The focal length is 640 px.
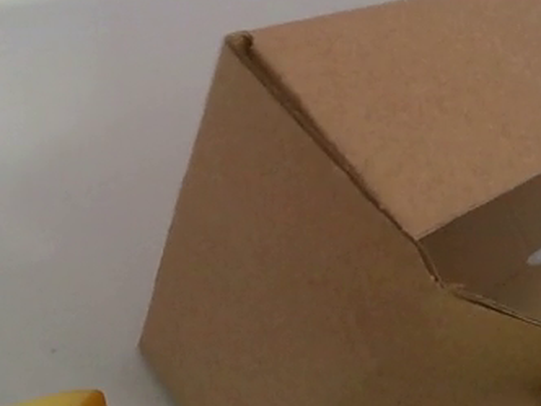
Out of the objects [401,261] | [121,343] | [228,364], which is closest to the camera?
[401,261]

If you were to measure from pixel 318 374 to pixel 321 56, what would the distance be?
5.1cm

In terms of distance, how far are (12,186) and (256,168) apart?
94 mm

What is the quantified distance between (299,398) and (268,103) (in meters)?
0.055

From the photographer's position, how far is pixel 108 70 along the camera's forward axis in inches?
7.55

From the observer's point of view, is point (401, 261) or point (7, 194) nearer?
point (401, 261)

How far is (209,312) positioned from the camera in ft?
0.416

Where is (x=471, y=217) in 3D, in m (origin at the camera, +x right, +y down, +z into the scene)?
(0.075, 0.005, 0.234)

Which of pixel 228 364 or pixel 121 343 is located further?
pixel 121 343

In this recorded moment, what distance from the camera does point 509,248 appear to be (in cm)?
23.6

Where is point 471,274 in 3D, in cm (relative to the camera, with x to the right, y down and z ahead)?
(7.1, 2.5, 22.3)

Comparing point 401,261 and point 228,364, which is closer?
point 401,261

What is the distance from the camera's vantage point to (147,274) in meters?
0.172

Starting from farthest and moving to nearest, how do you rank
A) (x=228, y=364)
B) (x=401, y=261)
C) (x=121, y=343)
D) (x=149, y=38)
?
(x=149, y=38) > (x=121, y=343) > (x=228, y=364) > (x=401, y=261)

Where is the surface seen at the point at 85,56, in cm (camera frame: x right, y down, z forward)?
(-5.4, -4.3, 19.0)

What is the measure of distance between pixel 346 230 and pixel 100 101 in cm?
12.0

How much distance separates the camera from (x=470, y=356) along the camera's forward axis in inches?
3.45

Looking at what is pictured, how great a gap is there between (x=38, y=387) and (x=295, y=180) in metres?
0.094

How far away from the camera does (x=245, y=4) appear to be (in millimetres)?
226

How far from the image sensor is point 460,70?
0.103 metres

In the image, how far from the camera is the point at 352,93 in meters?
0.092

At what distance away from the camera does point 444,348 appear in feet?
0.285

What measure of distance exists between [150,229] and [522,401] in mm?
111
